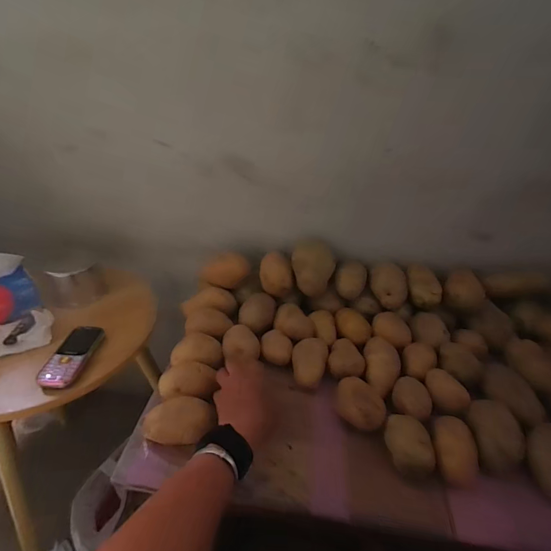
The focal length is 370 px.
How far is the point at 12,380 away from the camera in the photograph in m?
0.57

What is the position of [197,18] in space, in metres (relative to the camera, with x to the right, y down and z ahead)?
(-0.126, -0.416, 0.600)

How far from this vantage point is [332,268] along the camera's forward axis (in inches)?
27.53

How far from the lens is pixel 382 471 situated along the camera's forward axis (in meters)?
0.48

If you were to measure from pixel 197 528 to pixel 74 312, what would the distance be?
49.8cm

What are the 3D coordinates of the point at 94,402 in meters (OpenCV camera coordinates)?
(-0.516, 0.363, 1.059)

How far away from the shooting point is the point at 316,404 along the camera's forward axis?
56.5cm

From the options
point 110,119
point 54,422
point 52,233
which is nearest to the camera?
point 110,119

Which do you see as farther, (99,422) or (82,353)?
(99,422)

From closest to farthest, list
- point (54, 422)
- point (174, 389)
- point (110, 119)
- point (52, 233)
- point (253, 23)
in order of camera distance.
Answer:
point (174, 389), point (253, 23), point (110, 119), point (52, 233), point (54, 422)

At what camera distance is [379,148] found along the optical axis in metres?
0.66

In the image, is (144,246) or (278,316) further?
(144,246)

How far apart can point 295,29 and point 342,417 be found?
1.920 feet

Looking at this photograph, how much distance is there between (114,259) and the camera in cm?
86.6

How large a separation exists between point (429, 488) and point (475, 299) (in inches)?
14.52

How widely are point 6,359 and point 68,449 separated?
0.57m

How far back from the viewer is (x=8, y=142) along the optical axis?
763 mm

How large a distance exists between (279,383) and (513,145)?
0.56 meters

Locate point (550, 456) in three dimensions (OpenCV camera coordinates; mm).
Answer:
(333, 219, 448)

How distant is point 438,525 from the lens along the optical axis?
1.397 feet

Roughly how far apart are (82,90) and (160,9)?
22.3 centimetres

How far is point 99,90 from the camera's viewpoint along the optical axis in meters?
0.70

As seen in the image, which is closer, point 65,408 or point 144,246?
point 144,246
